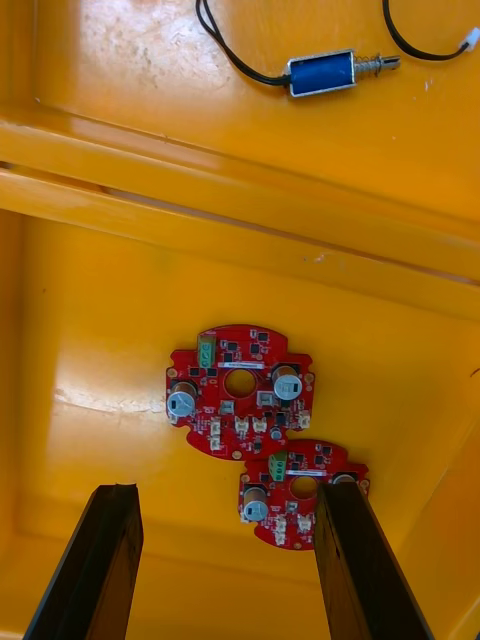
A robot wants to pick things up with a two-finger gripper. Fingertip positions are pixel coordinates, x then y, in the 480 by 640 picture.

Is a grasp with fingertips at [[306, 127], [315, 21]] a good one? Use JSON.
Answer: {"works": true}

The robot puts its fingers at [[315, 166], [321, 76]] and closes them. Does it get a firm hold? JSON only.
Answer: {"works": false, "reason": "finger_hits_object"}

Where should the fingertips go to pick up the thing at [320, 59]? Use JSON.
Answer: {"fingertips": [[309, 122], [317, 26]]}

